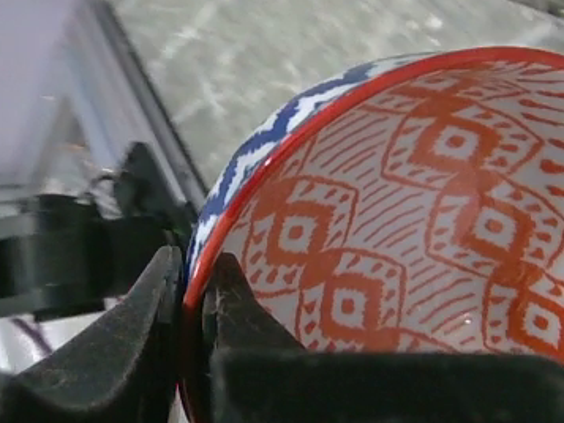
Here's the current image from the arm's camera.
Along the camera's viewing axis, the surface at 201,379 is 0.117 meters out.
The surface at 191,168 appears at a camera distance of 0.497 meters.
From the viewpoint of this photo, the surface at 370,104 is 0.148 meters away.
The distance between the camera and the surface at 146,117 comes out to 0.535 meters.
